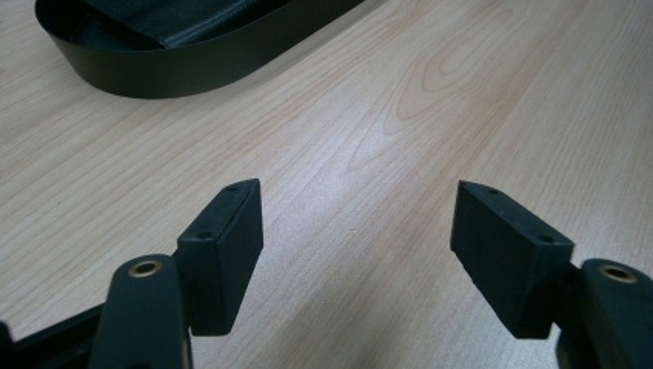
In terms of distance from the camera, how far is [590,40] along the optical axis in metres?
0.231

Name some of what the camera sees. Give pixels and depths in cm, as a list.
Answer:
- black oval tray (191, 65): 18.3 cm
- worktop (430, 116): 18.8 cm

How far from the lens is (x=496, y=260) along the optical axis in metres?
0.079

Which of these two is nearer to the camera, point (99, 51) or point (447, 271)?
point (447, 271)

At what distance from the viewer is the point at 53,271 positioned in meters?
0.134

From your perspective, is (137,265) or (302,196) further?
(302,196)

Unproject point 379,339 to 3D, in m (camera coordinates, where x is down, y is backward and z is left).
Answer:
(0.056, -0.120, -0.019)

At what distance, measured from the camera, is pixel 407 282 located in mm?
133

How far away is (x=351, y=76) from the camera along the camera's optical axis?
0.209 metres

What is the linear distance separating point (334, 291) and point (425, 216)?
0.176ft

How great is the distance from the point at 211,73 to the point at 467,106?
0.487 feet

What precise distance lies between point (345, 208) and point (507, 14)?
0.702 ft

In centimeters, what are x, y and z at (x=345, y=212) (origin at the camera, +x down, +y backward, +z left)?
(1.3, -15.1, -0.9)

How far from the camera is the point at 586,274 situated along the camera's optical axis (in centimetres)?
6.2

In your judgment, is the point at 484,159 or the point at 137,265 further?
the point at 484,159

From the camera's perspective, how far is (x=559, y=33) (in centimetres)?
23.7

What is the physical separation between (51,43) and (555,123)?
0.324 metres

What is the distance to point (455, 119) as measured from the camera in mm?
187
